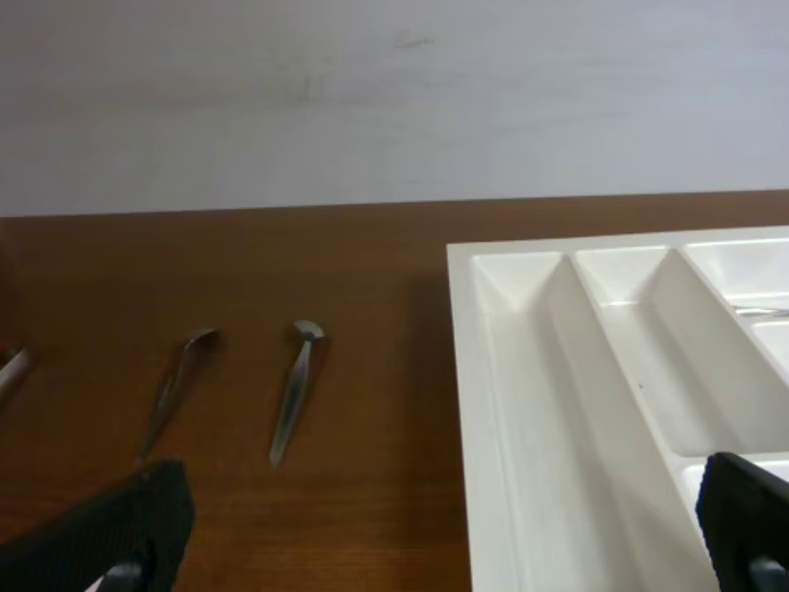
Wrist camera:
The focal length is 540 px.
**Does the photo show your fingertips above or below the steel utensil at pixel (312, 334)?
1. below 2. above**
1

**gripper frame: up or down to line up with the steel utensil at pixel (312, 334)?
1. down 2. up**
1

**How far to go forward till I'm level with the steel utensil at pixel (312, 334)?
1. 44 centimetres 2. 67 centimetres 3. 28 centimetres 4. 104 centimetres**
3

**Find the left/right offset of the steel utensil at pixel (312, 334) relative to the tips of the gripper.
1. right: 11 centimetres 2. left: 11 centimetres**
2

